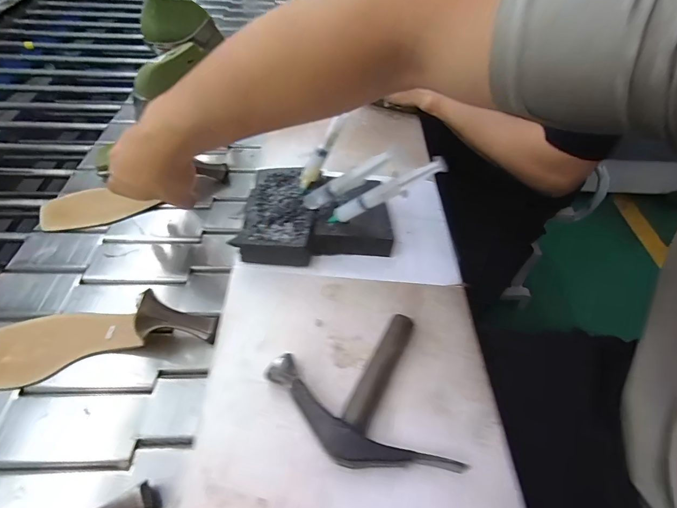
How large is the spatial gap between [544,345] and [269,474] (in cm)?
40.8

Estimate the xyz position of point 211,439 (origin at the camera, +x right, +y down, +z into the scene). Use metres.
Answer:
(-0.100, 0.147, 0.294)

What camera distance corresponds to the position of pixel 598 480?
0.42m

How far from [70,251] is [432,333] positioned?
465 millimetres

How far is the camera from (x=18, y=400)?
369 mm

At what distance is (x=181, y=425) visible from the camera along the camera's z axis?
1.145ft

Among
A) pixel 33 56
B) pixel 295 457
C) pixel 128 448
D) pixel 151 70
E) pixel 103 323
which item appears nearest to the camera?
pixel 295 457

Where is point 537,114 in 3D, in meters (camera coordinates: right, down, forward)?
(0.126, -0.088, 0.212)

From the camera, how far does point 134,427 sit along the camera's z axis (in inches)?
13.81

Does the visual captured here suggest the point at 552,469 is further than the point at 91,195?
No

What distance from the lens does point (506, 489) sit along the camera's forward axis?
0.27m

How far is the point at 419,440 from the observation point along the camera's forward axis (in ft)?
0.95

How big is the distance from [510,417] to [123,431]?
0.46 metres

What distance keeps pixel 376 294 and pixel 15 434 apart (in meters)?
0.36

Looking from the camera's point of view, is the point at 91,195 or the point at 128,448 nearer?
the point at 128,448

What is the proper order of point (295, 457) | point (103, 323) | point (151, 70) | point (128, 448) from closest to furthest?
point (295, 457) → point (128, 448) → point (103, 323) → point (151, 70)

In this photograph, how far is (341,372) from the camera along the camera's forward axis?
325mm

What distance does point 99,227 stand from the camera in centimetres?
50.2

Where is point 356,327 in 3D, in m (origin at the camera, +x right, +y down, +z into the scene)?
(0.019, 0.072, 0.352)

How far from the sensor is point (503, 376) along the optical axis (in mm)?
502

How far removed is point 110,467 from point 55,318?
18.1 cm

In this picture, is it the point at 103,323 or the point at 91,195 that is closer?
the point at 103,323

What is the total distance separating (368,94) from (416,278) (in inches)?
7.95
